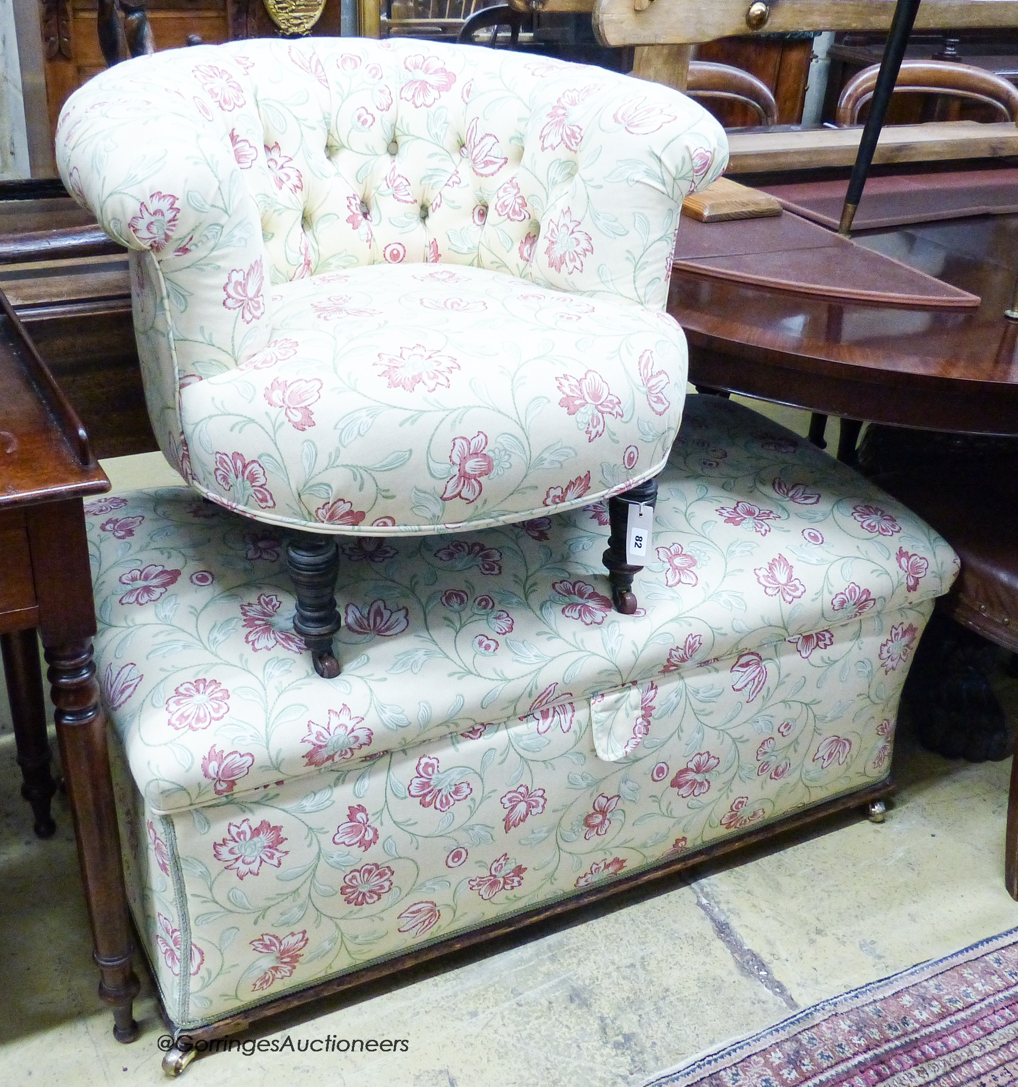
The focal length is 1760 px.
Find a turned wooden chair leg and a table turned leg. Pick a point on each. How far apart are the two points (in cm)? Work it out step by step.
Turned wooden chair leg: pixel (315, 597), depth ≈ 197.5 cm
Table turned leg: pixel (95, 824), depth ≈ 196.5 cm
Gap in the image plane ≈ 35.2 cm
Depth gap = 197.5 - 196.5 = 1.0 cm
Straight-line distance = sqrt(gap in the image plane^2 + depth gap^2) = sqrt(35.2^2 + 1.0^2) = 35.2 cm
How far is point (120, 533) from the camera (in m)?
2.204
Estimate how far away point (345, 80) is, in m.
2.264
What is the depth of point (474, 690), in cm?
203.5
